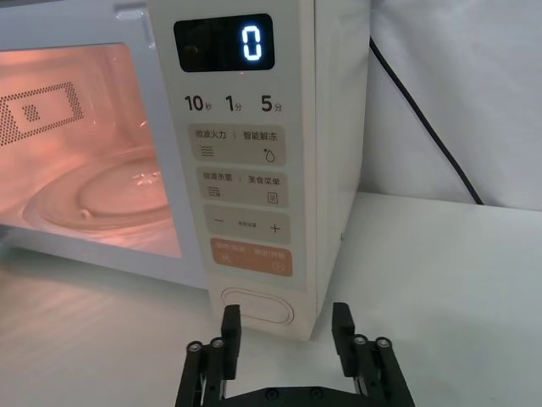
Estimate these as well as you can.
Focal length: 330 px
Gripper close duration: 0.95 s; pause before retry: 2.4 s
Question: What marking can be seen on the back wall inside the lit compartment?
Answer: A rectangular pattern of small dark dots

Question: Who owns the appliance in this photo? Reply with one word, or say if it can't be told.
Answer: Unknown

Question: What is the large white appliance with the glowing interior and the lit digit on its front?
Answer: It is a microwave oven.

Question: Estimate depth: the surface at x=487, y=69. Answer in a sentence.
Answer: The surface at x=487, y=69 lies at roughly 361 mm from the camera.

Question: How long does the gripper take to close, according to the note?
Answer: The gripper close duration is 0.95 s.

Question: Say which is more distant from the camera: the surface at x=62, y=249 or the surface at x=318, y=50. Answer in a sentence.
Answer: Measured from the camera, the farther of the surface at x=62, y=249 and the surface at x=318, y=50 is the surface at x=62, y=249.

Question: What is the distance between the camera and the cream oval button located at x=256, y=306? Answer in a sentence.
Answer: The distance from the camera to the cream oval button located at x=256, y=306 comes out to 250 mm.

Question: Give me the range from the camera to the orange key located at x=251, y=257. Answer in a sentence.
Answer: In camera coordinates, the orange key located at x=251, y=257 has a depth of 226 mm.

